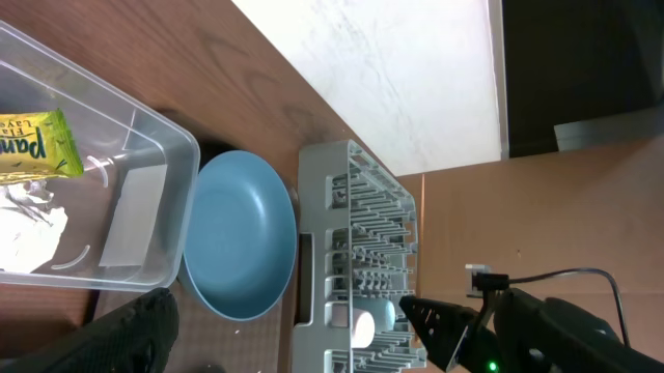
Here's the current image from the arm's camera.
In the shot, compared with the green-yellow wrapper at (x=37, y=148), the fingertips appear lower.
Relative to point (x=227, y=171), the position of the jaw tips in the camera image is lower.
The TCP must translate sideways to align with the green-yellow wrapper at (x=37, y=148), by 20.3 centimeters left.
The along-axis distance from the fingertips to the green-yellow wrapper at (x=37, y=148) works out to 14.5 centimeters.
